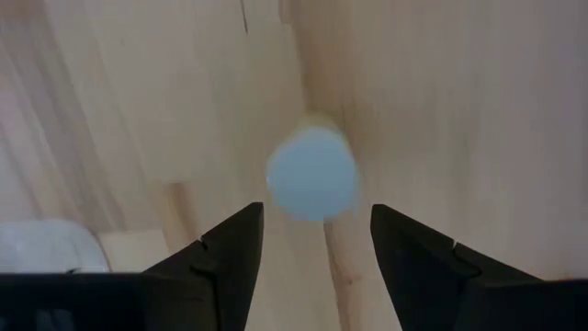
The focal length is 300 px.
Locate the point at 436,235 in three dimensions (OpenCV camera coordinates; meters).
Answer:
(0.037, 0.018, 0.079)

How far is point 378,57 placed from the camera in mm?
134

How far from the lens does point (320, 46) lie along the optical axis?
13.4cm

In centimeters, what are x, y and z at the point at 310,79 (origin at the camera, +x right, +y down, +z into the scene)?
(0.7, -4.2, 13.9)

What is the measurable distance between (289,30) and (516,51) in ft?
0.332

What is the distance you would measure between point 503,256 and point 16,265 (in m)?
0.290

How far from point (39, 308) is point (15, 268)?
0.211 m

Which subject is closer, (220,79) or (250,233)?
(250,233)

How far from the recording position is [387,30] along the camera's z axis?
0.429ft

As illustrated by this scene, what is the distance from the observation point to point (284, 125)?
0.482 feet

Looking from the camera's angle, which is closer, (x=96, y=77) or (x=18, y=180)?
(x=96, y=77)

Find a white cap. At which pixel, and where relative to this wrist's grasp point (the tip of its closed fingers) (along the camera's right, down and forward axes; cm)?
(312, 173), offset (-0.5, -1.7, -1.4)

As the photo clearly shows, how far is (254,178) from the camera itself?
0.157m

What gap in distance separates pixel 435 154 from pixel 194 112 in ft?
0.398

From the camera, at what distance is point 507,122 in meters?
0.141

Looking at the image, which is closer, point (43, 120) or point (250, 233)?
point (250, 233)

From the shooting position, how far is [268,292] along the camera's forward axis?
0.591 feet

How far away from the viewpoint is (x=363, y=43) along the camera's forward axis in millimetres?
133
